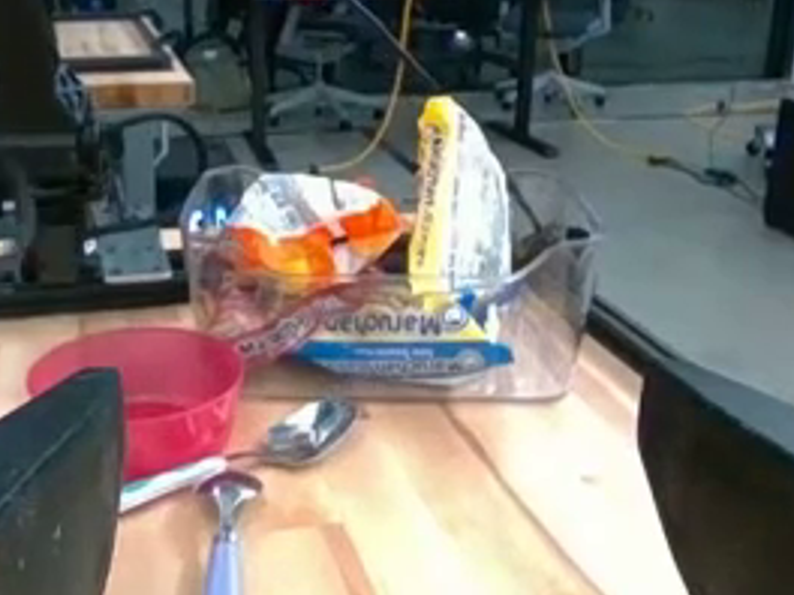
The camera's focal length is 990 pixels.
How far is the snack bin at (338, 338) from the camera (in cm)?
62.2
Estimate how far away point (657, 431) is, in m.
0.10
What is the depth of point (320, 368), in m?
0.61
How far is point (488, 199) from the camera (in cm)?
63.8
